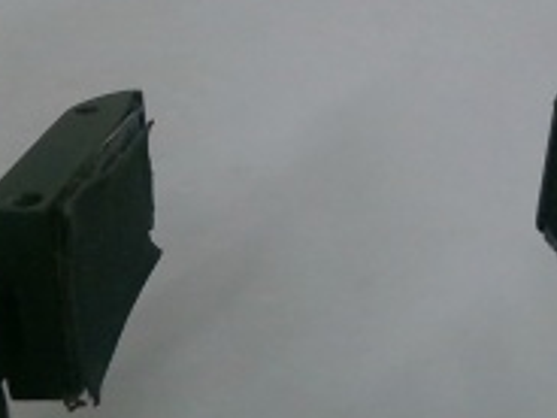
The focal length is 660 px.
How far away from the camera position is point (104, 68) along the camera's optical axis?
16.1cm

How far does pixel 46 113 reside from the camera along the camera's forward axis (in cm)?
15.4

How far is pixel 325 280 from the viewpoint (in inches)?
5.93

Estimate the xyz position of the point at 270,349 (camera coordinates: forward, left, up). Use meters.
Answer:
(0.142, 0.001, -0.030)

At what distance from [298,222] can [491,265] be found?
4.9 cm

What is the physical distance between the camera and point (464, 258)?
15.9cm

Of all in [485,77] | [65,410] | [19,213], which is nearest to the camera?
[19,213]

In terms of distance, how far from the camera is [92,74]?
16.0cm

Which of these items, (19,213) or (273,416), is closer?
(19,213)

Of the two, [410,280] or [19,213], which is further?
[410,280]

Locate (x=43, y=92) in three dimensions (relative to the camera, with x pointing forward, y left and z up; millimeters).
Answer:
(156, 55, 28)

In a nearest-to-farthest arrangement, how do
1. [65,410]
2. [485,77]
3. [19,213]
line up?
1. [19,213]
2. [65,410]
3. [485,77]

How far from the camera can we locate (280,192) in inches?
6.18

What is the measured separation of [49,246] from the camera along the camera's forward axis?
0.244 feet

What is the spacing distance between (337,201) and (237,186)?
0.080 feet

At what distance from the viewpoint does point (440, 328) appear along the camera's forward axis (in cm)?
15.1

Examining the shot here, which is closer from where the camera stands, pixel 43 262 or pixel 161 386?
pixel 43 262

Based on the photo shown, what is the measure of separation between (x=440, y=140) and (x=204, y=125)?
2.44 inches

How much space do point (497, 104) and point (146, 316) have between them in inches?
4.32

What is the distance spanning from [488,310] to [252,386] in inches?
2.30

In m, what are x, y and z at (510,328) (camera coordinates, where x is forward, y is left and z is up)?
(0.154, -0.054, -0.028)

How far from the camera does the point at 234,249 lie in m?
0.149

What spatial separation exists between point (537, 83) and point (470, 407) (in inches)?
3.75
